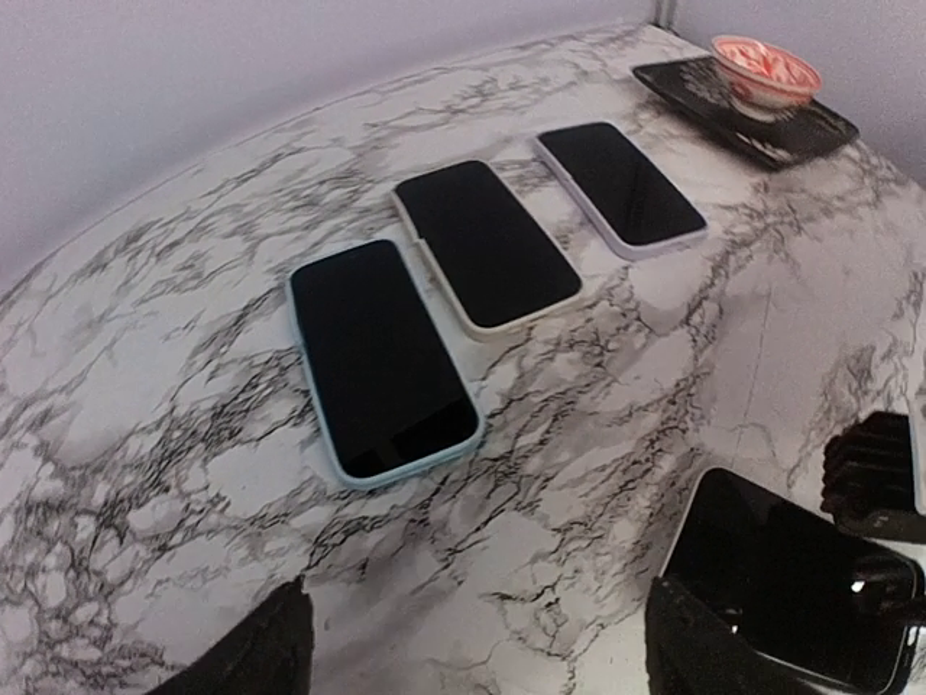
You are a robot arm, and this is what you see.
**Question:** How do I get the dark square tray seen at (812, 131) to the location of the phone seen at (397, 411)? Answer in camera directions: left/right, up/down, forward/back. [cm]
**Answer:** left: 38.3 cm / down: 25.7 cm / back: 14.5 cm

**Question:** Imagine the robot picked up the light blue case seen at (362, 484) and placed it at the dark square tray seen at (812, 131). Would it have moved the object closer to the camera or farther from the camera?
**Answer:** farther

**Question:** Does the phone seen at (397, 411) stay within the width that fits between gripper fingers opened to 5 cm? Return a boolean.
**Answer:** false

